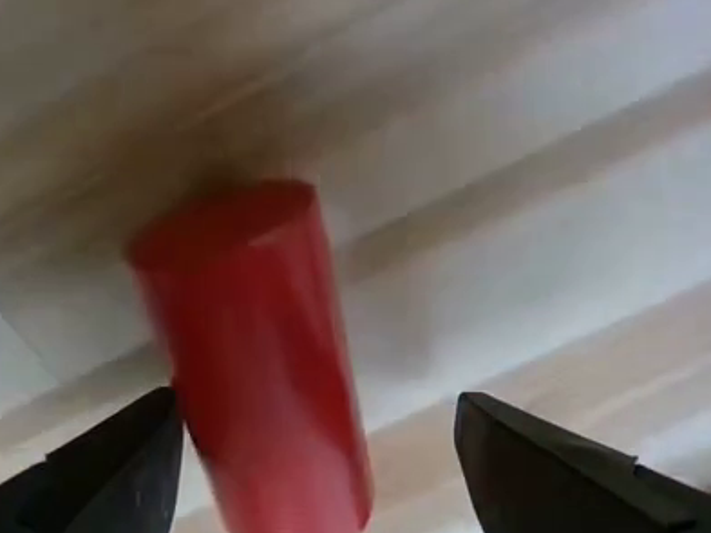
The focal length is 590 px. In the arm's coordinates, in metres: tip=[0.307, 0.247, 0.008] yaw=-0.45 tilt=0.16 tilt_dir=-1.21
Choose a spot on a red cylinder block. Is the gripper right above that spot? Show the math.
Red cylinder block: pixel (232, 257)
Spot straight below the gripper: (328, 415)
Error right in the image ≈ -0.017 m
Error up in the image ≈ 0.036 m
Image right, in the arm's axes = (cos(yaw), sin(yaw)) = (cos(-0.45), sin(-0.45)) = (0.900, -0.435)
Image up, in the arm's axes = (-sin(yaw), cos(yaw)) = (0.435, 0.900)
Move = error right × image right + error up × image up = -0.017 × (0.900, -0.435) + 0.036 × (0.435, 0.900) = (0.000, 0.040) m
Target = tip + move = (0.307, 0.247) + (0.000, 0.040) = (0.307, 0.287) m
Distance to move = √(0.000² + 0.040²) = 0.040 m
Lined up (within 0.02 m)? 0.040 ≥ 0.02, so no
